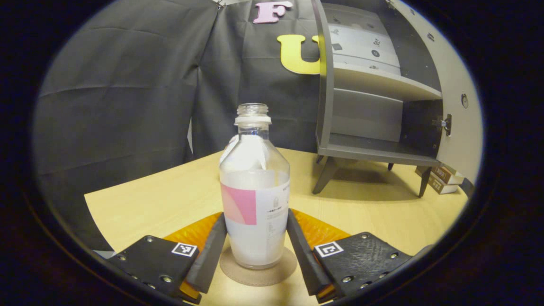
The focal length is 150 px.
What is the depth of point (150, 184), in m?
0.32
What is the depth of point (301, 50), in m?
0.69
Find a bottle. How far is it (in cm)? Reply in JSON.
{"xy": [254, 165], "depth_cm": 10.3}
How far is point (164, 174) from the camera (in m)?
0.39
